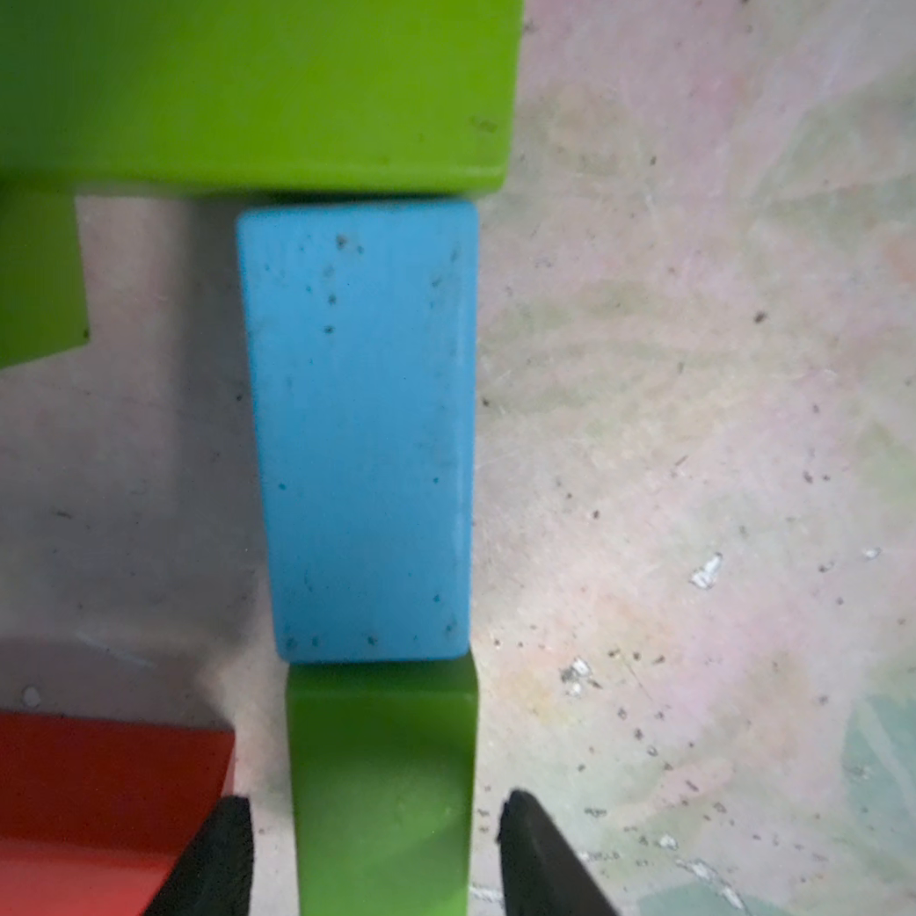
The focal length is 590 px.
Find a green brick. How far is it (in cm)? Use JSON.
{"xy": [381, 804], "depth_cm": 9.1}
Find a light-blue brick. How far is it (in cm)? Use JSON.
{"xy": [363, 431], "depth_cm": 7.3}
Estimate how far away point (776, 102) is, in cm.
8.7
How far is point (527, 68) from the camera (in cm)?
8.5
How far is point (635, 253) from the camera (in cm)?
9.4
